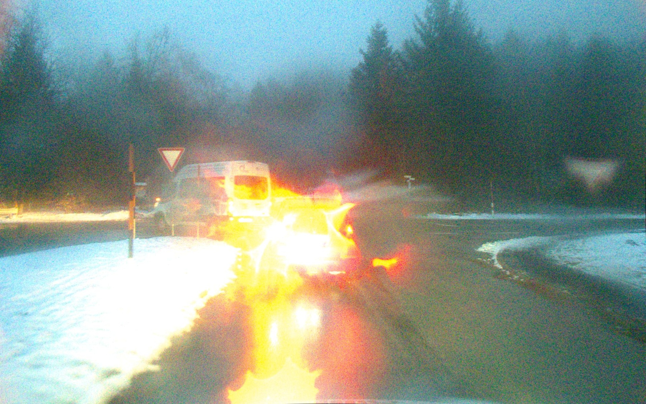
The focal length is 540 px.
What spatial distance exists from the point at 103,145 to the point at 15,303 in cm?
3332

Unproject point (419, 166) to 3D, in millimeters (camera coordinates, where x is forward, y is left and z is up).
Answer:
(50883, -8562, 2833)

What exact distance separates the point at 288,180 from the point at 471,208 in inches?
1374

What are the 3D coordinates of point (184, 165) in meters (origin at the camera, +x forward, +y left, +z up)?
(17.39, 4.62, 1.03)

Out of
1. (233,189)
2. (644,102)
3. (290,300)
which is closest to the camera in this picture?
(290,300)

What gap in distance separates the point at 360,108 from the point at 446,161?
35.8ft

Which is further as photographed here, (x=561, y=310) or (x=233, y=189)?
(x=233, y=189)

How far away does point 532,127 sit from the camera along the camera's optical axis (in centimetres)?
4555

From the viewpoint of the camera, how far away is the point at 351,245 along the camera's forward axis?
9.56 metres

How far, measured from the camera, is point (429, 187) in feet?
169

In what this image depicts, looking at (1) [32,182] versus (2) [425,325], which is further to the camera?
(1) [32,182]

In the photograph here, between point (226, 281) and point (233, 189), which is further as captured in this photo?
point (233, 189)

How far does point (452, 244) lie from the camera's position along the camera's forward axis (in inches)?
697

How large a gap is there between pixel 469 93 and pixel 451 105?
2.51m

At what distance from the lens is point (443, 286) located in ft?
31.6

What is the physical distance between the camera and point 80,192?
133 feet

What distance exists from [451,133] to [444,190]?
505cm

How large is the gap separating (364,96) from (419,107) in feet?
23.1

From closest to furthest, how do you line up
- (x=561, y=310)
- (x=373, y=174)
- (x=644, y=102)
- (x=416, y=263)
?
(x=561, y=310), (x=644, y=102), (x=416, y=263), (x=373, y=174)

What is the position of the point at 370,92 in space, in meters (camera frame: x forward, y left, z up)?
(55.98, -4.35, 10.43)

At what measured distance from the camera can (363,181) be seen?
55179 millimetres

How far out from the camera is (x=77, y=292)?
7290 millimetres

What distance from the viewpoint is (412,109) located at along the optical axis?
51.8 meters
